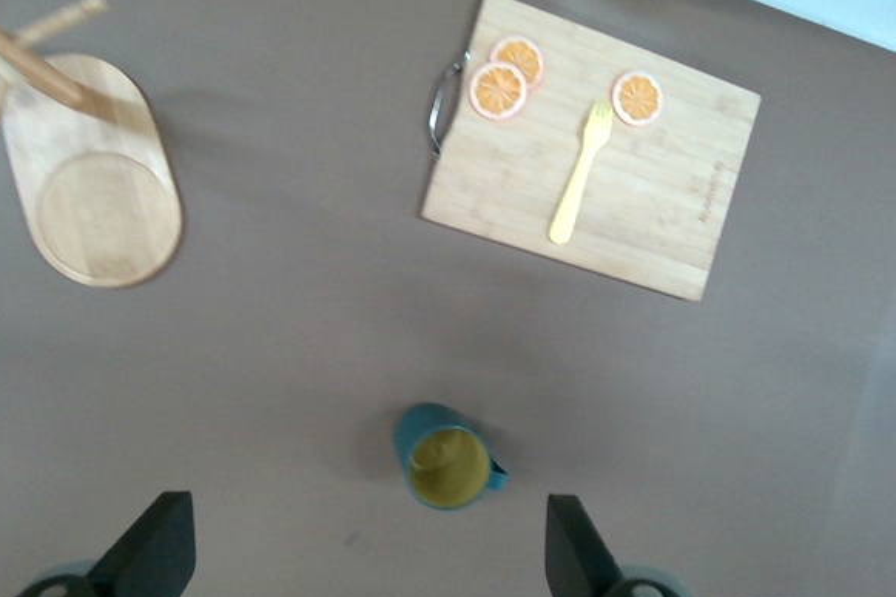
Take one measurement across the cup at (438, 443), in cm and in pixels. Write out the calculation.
Actual size ≈ 11.5 cm
Endpoints: (419, 404), (469, 503)
Size in the image = √((469 - 419)² + (503 - 404)²) = 111 px
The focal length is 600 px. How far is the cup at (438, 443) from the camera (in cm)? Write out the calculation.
Distance from the camera = focal length · actual size / size in the image = 600 · 11.5 / 111 = 62.2 cm
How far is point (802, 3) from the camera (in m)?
0.676
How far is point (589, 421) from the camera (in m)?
0.675
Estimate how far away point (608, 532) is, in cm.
69.0
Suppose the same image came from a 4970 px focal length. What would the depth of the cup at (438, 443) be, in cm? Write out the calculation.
Distance from the camera = focal length · actual size / size in the image = 4970 · 11.5 / 111 = 514.9 cm
